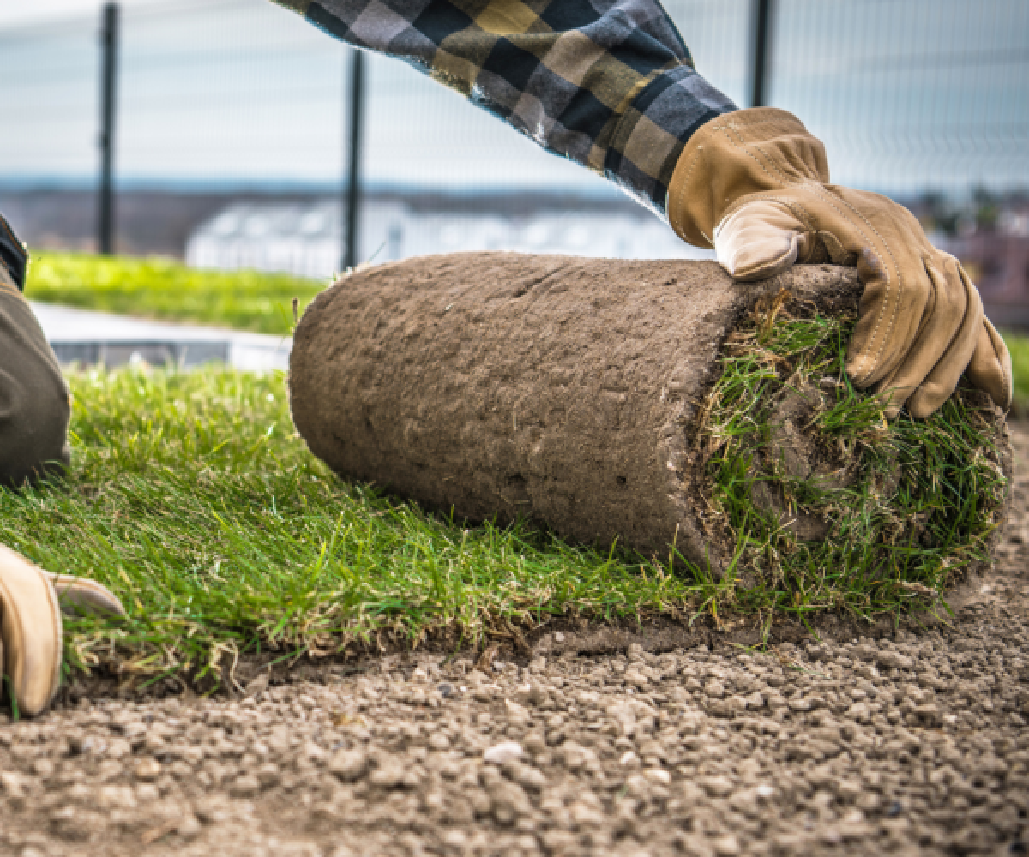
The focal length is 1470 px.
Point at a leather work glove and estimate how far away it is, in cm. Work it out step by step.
Position in the image: (839, 225)
Opposite edges: (695, 136), (1010, 400)
Size in pixels = sqrt((1010 - 695)^2 + (400 - 136)^2) = 411 px
Real size: about 23.8 cm
Depth = focal length * real size / size in pixels = 1470 * 23.8 / 411 = 85.1 cm
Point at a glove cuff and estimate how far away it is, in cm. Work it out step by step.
Position in the image: (740, 167)
Opposite edges: (667, 209), (805, 127)
Size in pixels = sqrt((805 - 667)^2 + (209 - 127)^2) = 161 px
Real size: about 9.5 cm
Depth = focal length * real size / size in pixels = 1470 * 9.5 / 161 = 86.7 cm
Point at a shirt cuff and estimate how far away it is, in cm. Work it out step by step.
Position in the image: (661, 132)
Opposite edges: (625, 189), (697, 74)
Size in pixels = sqrt((697 - 625)^2 + (189 - 74)^2) = 136 px
Real size: about 8.2 cm
Depth = focal length * real size / size in pixels = 1470 * 8.2 / 136 = 88.6 cm
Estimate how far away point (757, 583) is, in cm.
84.5
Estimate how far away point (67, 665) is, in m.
0.709
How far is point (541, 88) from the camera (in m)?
0.912
